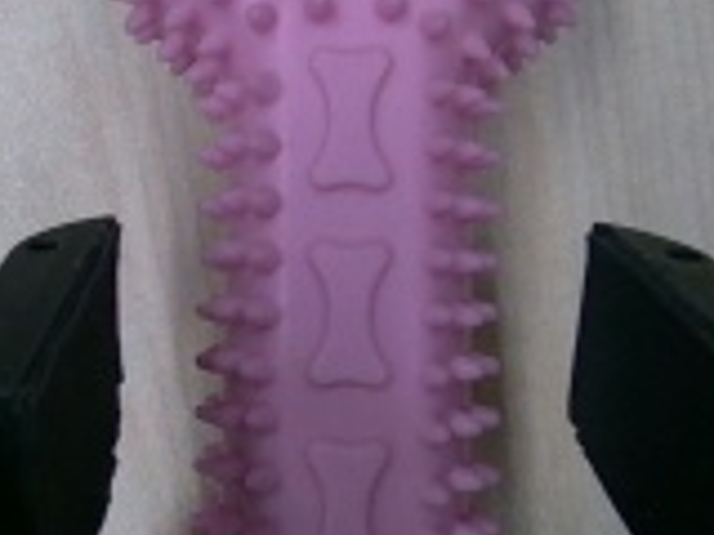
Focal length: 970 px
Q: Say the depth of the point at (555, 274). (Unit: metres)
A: ~0.133 metres
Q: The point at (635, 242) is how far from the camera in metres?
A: ~0.094 metres
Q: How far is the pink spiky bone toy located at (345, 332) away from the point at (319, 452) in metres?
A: ~0.013 metres
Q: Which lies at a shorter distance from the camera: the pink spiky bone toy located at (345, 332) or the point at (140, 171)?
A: the pink spiky bone toy located at (345, 332)
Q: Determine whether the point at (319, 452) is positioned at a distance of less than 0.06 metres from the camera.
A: nope
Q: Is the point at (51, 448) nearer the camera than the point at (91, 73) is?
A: yep
